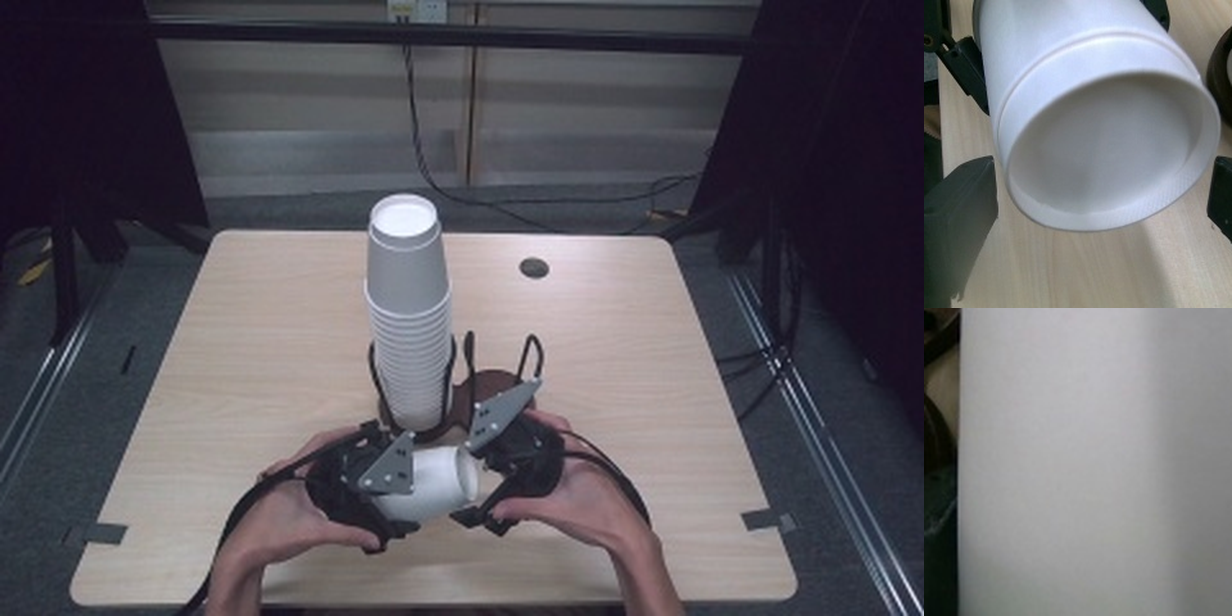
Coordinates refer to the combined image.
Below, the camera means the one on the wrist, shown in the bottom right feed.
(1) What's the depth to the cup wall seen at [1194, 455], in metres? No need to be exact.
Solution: The cup wall seen at [1194, 455] sits about 0.05 m away.
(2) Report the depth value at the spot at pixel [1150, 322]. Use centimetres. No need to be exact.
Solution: Approximately 5 cm.
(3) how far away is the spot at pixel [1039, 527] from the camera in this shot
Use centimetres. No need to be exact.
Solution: Roughly 6 cm from the viewpoint.
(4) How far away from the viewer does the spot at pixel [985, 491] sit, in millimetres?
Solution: About 63 mm.
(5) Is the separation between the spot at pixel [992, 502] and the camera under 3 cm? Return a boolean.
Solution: False
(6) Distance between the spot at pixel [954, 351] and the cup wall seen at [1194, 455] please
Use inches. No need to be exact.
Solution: Looks like 7 in.
